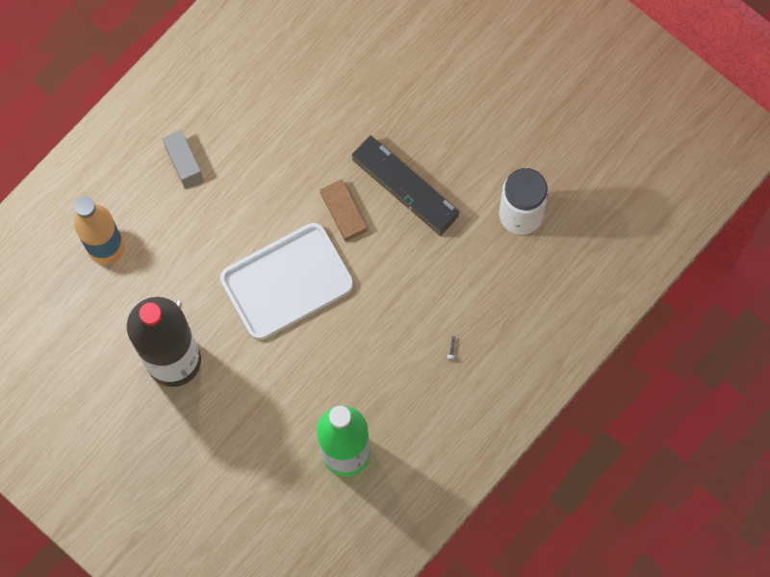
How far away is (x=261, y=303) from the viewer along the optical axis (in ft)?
10.864

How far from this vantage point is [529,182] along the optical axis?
10.530 feet

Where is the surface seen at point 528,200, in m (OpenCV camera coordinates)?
(0.221, -0.135, 3.202)

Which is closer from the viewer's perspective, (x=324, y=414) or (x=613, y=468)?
(x=324, y=414)

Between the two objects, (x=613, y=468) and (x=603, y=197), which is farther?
(x=613, y=468)

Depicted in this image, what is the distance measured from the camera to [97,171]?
132.77 inches

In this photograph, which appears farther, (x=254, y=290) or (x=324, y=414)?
(x=254, y=290)

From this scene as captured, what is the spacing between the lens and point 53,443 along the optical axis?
3.261 m

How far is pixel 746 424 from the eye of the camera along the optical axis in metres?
4.083

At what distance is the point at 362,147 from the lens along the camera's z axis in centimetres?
334.2

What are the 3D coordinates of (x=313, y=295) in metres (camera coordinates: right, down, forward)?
(-0.114, 0.011, 3.314)

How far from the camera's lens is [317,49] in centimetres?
342.1

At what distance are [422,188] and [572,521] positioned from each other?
3.246ft

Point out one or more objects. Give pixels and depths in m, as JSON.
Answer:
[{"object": "box", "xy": [405, 186], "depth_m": 3.325}, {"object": "bottle", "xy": [97, 232], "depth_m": 3.183}]

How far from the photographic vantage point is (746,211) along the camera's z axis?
3823 mm

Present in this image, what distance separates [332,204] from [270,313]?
0.202 meters

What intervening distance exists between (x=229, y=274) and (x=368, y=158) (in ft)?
0.951

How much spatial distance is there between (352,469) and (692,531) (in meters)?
1.075
